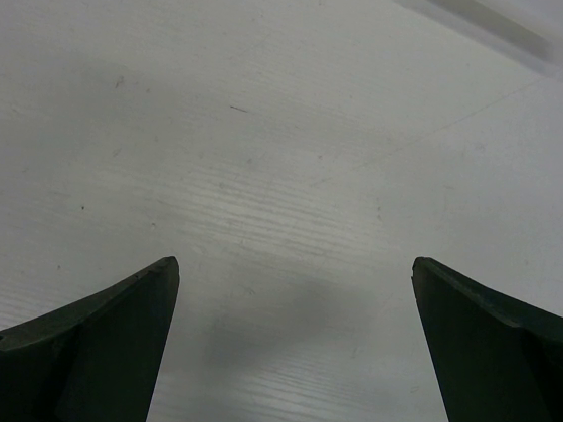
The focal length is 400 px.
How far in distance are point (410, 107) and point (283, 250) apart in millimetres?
116

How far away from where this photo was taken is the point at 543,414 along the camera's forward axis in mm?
69

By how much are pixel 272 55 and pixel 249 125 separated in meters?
0.044

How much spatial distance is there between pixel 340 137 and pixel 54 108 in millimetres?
145

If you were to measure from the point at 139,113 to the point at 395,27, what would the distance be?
160 millimetres

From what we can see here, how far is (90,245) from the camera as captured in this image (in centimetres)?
18.8

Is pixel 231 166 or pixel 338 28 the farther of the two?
pixel 338 28

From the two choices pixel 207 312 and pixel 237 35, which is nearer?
pixel 207 312

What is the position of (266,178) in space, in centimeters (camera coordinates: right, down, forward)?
(-0.8, -1.7, 21.0)

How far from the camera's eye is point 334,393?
0.199 metres

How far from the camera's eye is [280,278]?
7.99 inches

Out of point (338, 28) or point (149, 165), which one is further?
point (338, 28)

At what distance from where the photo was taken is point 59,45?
20.1 centimetres

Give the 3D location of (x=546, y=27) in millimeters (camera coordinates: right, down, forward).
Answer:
(161, -112, 230)

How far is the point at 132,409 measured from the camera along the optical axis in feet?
0.358

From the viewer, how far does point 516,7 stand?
226 millimetres

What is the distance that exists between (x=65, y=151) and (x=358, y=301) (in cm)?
16.4

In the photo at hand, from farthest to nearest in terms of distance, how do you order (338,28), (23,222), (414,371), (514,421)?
(338,28) → (414,371) → (23,222) → (514,421)

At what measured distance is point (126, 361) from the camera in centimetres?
10.5

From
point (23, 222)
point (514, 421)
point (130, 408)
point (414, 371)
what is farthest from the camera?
point (414, 371)

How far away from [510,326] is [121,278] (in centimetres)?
16.4

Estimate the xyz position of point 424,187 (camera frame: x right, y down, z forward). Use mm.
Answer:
(83, -14, 226)

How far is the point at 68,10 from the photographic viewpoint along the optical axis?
8.07 inches
